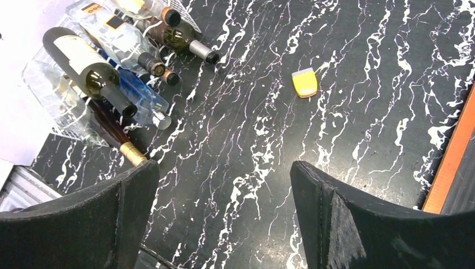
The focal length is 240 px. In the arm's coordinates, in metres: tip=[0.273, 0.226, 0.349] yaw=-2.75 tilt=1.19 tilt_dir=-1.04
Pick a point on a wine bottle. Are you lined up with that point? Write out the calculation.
Wine bottle: at (87, 70)
Where the gripper would land, going straight down: (289, 195)
Error right in the picture ~ -0.331 m
Error up in the picture ~ 0.222 m
Picture right, in the arm's axes = (cos(yaw), sin(yaw)) = (cos(-2.75), sin(-2.75)) = (-0.924, -0.382)
Picture up, in the arm's axes = (-sin(yaw), cos(yaw)) = (0.382, -0.924)
Move = error right * picture right + error up * picture up = -0.331 * (-0.924, -0.382) + 0.222 * (0.382, -0.924) = (0.391, -0.079) m
Goal = tip + move = (0.273, 0.226) + (0.391, -0.079) = (0.664, 0.147) m
Distance to move = sqrt(0.391**2 + (-0.079)**2) = 0.399 m
Lined up (within 0.02 m)? 0.399 >= 0.02, so no
